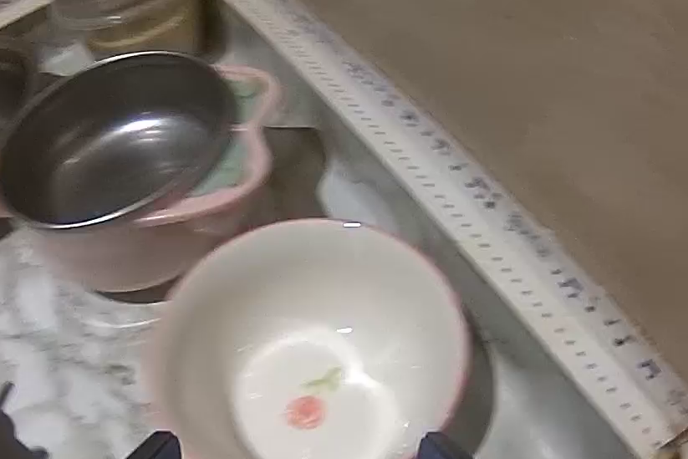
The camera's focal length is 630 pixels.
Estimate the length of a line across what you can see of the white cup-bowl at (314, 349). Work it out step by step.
Physical size ≈ 11.4 cm
Edge pixels: (161, 317), (460, 403)
Size in pixels = √((460 - 161)² + (403 - 317)²) = 311 px
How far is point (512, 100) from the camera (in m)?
0.197
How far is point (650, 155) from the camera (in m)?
0.148
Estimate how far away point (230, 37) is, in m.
0.412
